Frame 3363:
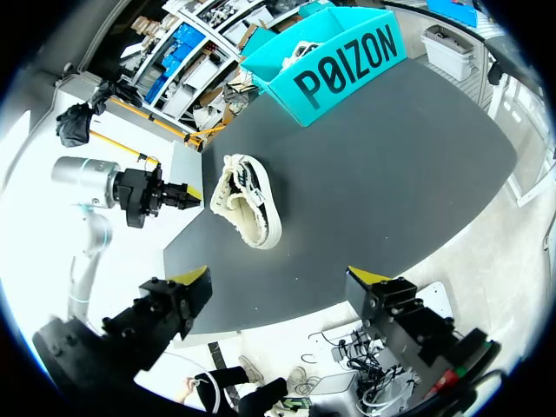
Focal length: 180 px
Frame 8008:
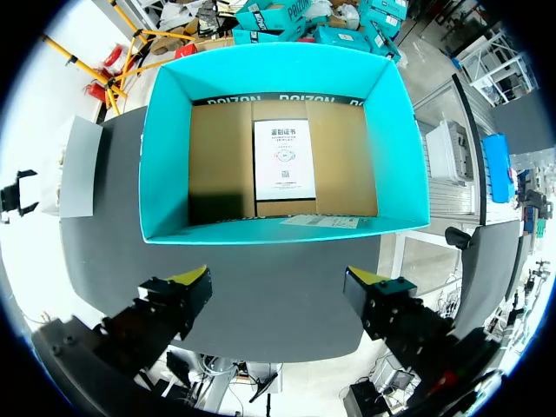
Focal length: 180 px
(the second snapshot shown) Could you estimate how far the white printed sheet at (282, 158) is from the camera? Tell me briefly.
13.6 in.
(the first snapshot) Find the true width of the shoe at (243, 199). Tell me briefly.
roughly 5.2 in
